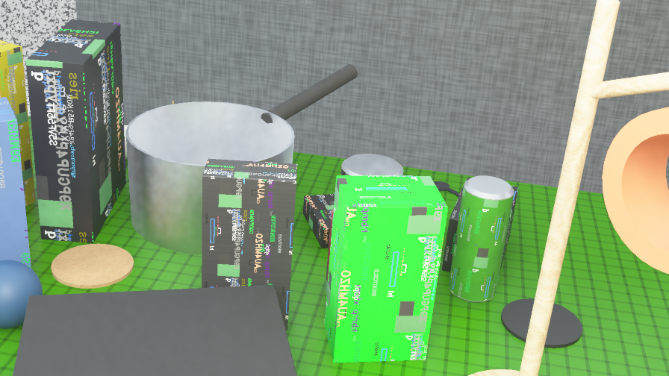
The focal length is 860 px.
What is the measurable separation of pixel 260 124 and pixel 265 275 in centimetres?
31.9

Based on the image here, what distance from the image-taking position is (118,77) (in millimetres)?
1065

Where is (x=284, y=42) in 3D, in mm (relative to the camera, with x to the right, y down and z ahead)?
(-84, -246, 1454)

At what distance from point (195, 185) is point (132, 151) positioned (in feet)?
0.299

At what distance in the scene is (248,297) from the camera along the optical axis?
2.633 ft

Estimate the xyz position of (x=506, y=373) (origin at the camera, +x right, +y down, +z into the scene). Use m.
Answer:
(0.163, 0.176, 0.820)

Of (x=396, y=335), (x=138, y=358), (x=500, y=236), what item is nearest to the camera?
(x=138, y=358)

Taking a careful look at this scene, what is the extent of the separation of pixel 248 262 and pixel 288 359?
14.6 centimetres

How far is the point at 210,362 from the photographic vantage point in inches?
28.03

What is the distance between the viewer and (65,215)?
3.249 ft

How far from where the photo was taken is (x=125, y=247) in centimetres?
100.4

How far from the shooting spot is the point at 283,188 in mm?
808

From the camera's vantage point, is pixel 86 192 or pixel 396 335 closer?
pixel 396 335

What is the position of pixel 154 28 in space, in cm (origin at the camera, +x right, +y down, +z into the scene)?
(-30.9, -27.3, 148.3)

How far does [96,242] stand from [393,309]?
1.269ft

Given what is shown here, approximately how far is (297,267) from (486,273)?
0.215 m

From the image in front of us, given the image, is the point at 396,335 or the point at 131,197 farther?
the point at 131,197

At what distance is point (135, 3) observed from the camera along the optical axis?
1469 mm

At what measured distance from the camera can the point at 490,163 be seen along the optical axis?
4.874 ft

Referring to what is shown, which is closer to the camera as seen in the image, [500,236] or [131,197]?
[500,236]

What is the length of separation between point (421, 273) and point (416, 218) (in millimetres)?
59

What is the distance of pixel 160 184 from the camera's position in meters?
0.971

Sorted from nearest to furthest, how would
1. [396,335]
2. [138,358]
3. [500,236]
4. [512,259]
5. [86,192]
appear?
[138,358] → [396,335] → [500,236] → [86,192] → [512,259]
